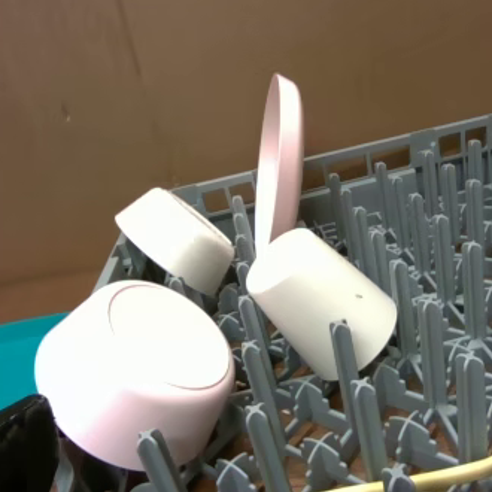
Question: open gripper how much for the white bowl seen at x=134, y=358? No need to be exact.
Answer: ~4 inches

